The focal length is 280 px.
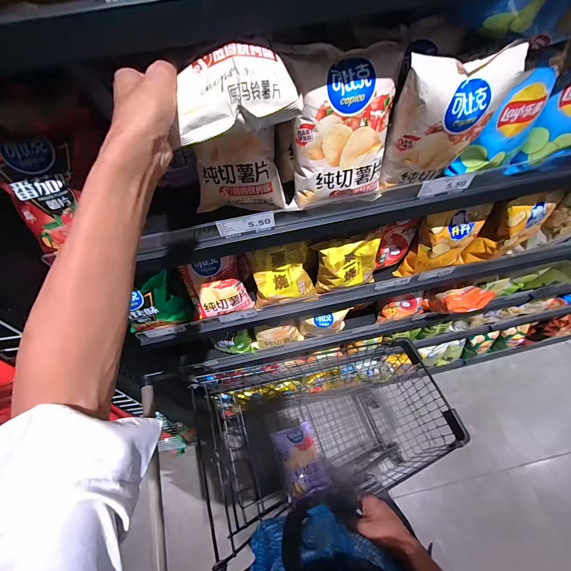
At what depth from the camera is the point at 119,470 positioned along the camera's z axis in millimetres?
197

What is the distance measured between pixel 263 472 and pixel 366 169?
2.810 feet

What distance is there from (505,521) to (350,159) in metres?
1.598

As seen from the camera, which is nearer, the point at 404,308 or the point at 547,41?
the point at 547,41

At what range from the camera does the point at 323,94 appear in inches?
13.34

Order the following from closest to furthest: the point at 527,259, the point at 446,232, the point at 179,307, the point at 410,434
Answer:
the point at 446,232 < the point at 179,307 < the point at 527,259 < the point at 410,434

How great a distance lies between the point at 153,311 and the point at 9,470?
0.437 m

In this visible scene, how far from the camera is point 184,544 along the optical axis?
1.145 m

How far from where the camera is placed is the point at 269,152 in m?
0.435

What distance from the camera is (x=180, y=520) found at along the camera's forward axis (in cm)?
118.4

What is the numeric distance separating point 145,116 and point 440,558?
5.549 ft

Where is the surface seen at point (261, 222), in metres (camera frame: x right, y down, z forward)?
(-0.039, -0.099, 0.461)

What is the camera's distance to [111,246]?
245 millimetres

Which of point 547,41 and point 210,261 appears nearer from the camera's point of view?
point 547,41

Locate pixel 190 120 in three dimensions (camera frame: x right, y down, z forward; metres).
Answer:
(-0.094, -0.161, 0.288)

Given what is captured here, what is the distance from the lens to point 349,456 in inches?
44.82

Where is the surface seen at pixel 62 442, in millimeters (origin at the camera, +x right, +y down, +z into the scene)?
(-155, 110, 189)

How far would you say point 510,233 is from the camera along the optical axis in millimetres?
606

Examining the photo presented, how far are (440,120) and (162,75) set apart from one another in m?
0.314

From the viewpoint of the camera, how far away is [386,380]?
1.144m

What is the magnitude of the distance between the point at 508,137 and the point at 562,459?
60.09 inches

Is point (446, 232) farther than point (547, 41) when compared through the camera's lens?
Yes

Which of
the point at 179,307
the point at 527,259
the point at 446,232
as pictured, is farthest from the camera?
the point at 527,259
